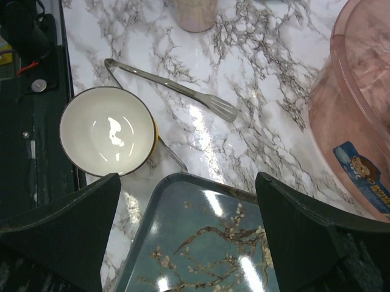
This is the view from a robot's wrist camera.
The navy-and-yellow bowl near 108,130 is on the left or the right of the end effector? left
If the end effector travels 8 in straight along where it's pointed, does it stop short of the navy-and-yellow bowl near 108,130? No
